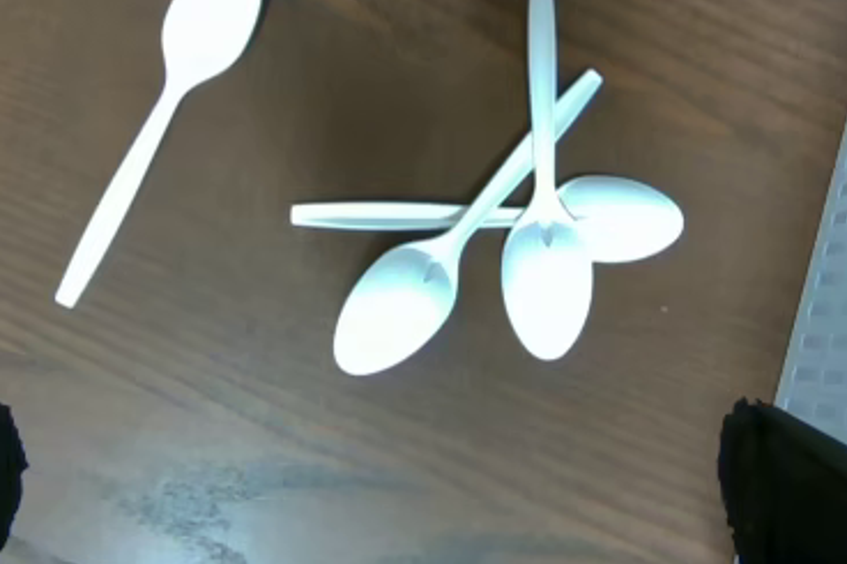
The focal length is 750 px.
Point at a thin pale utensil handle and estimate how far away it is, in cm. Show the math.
Location: (109, 215)
Opposite edges: (63, 306), (171, 89)
Size in the image = sqrt((171 - 63)^2 + (306 - 89)^2) = 242 px
Physical size ≈ 10.1 cm
Distance = focal length * physical size / size in the image = 750 * 10.1 / 242 = 31.3 cm
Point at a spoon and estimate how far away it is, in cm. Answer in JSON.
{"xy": [210, 19], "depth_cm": 32.3}
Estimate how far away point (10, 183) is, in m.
0.32
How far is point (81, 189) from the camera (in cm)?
31.8
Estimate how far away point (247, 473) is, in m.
0.30
